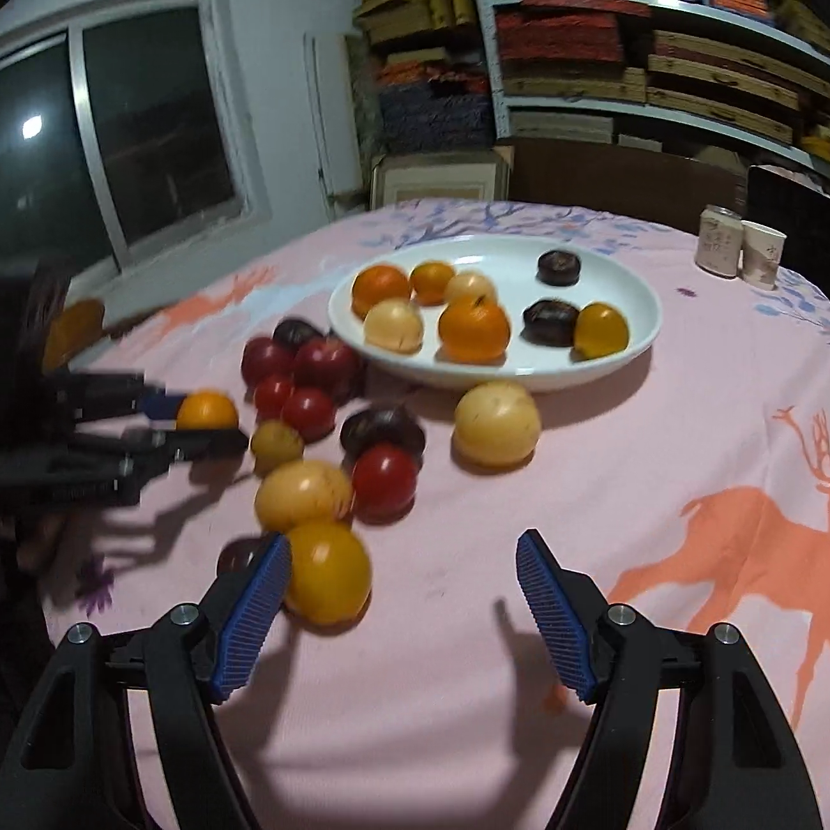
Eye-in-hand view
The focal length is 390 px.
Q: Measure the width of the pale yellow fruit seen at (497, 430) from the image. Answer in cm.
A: 4.1cm.
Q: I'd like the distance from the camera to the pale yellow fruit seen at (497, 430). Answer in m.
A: 0.176m.
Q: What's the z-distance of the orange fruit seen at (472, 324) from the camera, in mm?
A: 224mm.
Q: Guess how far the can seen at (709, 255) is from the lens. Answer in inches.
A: 14.1in.
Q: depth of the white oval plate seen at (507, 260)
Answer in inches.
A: 14.2in.
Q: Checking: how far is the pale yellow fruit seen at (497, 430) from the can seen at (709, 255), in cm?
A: 46.4cm.
